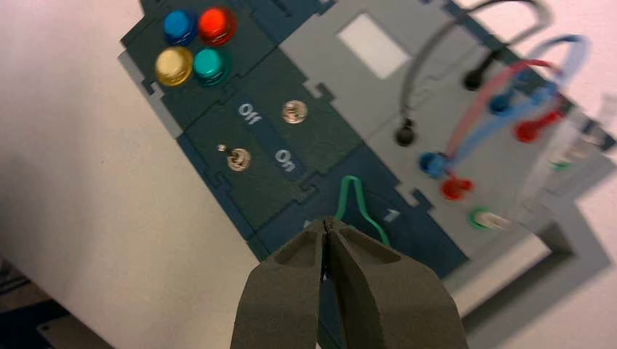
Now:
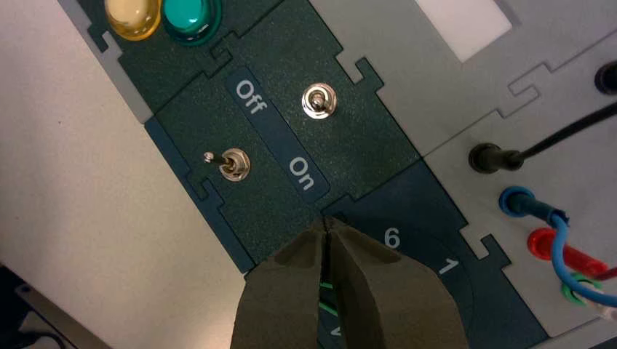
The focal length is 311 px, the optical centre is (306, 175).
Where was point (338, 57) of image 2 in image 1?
[304, 84]
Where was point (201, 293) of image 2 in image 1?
[211, 295]
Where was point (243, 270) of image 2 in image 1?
[246, 237]
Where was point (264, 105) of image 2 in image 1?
[259, 118]
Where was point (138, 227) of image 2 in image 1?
[160, 242]
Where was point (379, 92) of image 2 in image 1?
[333, 103]
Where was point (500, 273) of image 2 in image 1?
[425, 214]
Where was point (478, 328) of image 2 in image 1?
[418, 259]
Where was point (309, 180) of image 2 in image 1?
[291, 164]
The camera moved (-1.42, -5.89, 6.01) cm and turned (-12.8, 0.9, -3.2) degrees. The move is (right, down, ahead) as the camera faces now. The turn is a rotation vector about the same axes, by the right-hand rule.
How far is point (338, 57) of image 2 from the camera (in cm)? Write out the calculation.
In image 1: (304, 84)
Lens distortion: small
With the camera's turn undone = (304, 84) rotated by (12.8, -0.9, 3.2) degrees = (306, 2)
Disparity in y = 2 - 57 = -55 px
Pixels from centre = 2 - 175 = -173 px
Depth = (focal length × move down - pixels from centre × move ahead) / disparity = (311 × (-5.89) - (-173) × 6.01) / (-55) = (-1831.79 - (-1039.73)) / (-55) = -792.06 / (-55) = 14.4 cm
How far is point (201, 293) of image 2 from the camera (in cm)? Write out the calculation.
In image 1: (211, 295)
Lens distortion: small
With the camera's turn undone = (211, 295) rotated by (12.8, -0.9, 3.2) degrees = (207, 216)
Disparity in y = 216 - 293 = -77 px
Pixels from centre = 216 - 175 = 41 px
Depth = (focal length × move down - pixels from centre × move ahead) / disparity = (311 × (-5.89) - 41 × 6.01) / (-77) = (-1831.79 - 246.41) / (-77) = -2078.2 / (-77) = 27.0 cm
